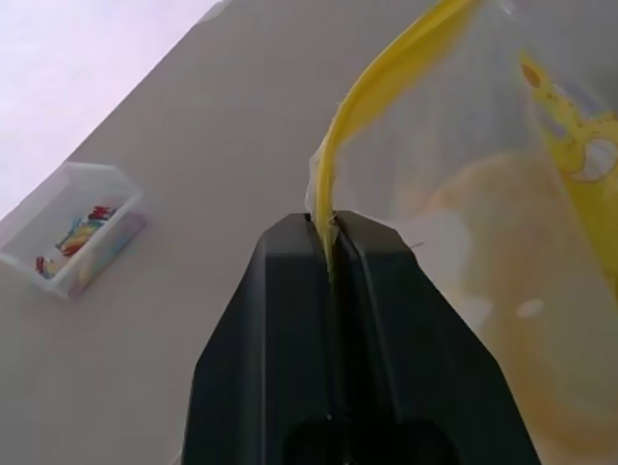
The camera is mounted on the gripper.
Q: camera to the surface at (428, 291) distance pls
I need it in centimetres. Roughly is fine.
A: Looks like 7 cm.
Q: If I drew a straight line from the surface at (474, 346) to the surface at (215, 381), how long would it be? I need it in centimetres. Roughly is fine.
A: Close to 3 cm.
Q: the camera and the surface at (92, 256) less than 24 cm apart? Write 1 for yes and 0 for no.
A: 0
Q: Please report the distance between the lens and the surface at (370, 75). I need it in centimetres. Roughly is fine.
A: Close to 11 cm.
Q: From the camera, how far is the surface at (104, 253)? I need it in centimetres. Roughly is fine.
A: Maybe 46 cm.
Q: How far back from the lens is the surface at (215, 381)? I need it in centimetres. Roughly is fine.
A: 7 cm.
